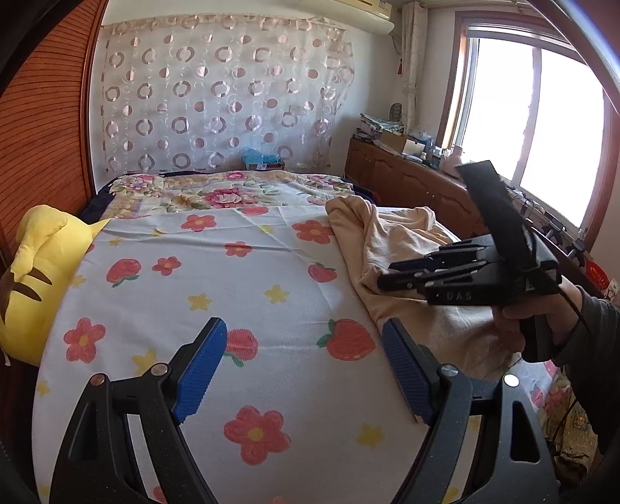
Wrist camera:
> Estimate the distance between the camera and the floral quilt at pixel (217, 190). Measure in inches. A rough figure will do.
Around 42 in.
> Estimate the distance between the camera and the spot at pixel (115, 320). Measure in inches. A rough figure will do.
Around 7 in.
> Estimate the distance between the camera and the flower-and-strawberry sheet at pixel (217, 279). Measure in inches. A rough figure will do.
Around 9 in.
